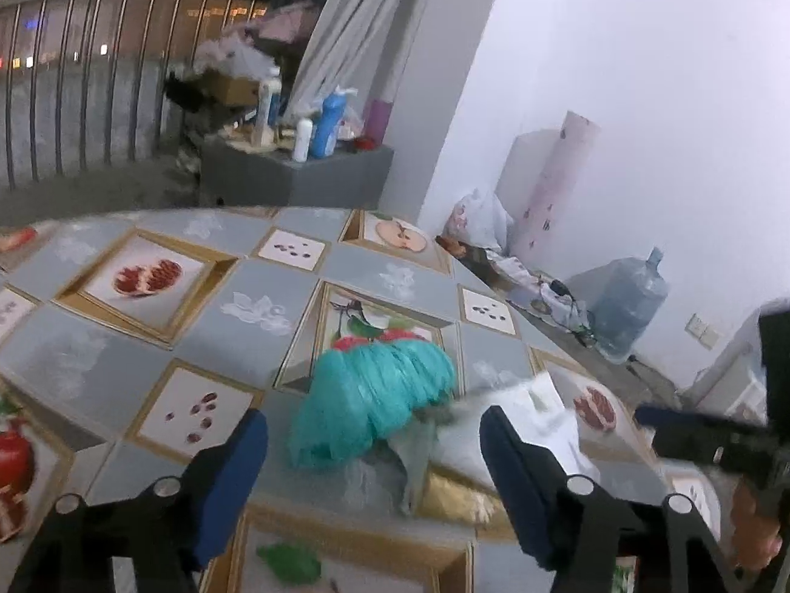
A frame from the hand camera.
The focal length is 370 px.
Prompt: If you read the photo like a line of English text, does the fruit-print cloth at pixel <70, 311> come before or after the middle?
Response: before

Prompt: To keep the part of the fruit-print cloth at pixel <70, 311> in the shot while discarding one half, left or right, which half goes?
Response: right

